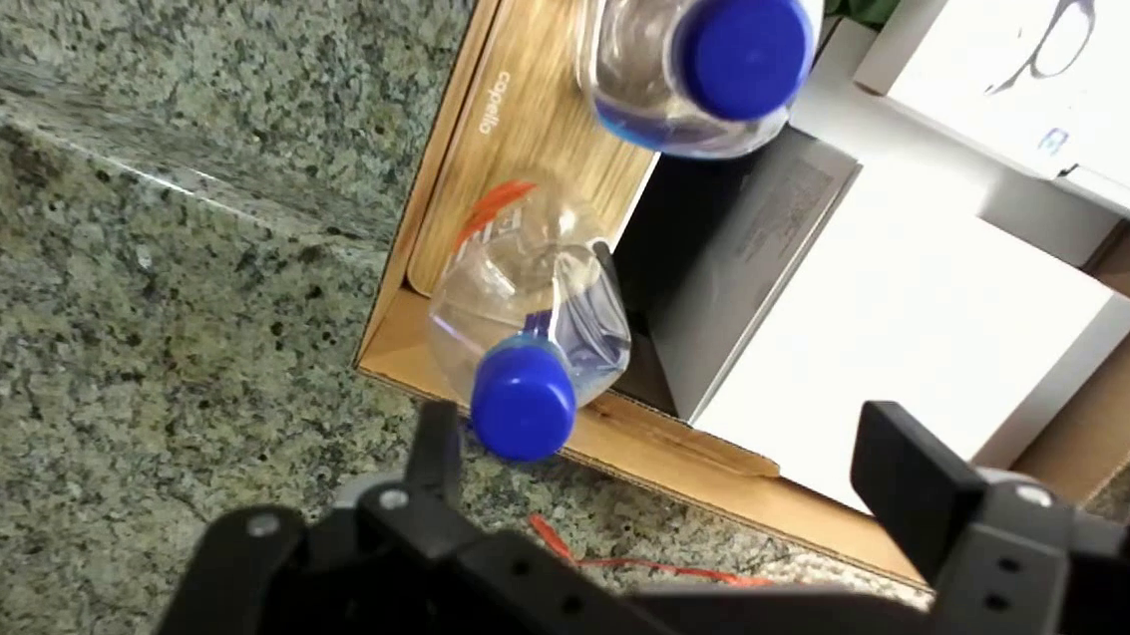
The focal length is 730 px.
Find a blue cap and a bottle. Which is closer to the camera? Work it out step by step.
Blue cap: pixel (744, 43), depth ~ 16.2 cm
Bottle: pixel (527, 317), depth ~ 24.1 cm
Compare the depths: 16.2 < 24.1
Answer: blue cap
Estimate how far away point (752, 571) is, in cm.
52.3
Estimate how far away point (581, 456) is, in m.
0.32
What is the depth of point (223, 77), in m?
0.49
